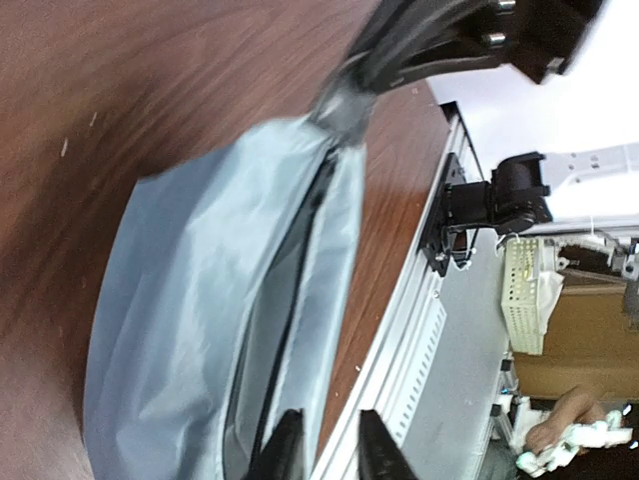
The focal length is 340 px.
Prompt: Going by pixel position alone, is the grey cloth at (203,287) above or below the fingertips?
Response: above

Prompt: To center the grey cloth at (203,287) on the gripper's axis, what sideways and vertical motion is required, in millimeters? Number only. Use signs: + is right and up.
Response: [-39, 37]

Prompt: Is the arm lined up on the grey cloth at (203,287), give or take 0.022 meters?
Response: no

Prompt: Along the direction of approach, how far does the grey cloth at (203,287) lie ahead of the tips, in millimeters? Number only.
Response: 20

